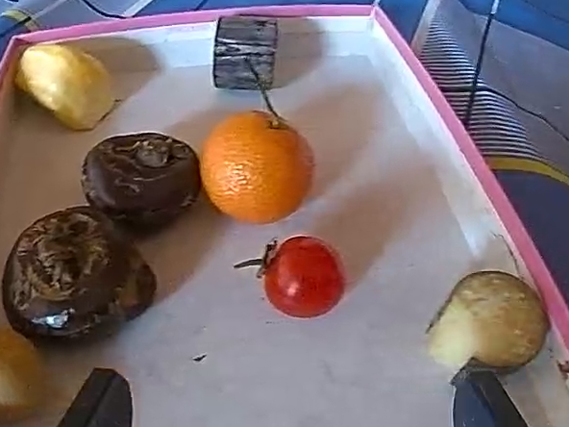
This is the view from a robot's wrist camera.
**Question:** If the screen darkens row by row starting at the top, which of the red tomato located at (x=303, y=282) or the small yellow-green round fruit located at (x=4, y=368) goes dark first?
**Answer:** the red tomato

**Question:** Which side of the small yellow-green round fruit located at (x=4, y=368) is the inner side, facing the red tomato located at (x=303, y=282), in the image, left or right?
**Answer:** right

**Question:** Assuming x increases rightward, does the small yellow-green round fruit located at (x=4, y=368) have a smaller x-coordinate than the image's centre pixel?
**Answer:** yes

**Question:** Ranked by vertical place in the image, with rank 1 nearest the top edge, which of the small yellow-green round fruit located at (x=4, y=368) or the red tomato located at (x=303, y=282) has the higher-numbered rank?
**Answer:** the small yellow-green round fruit

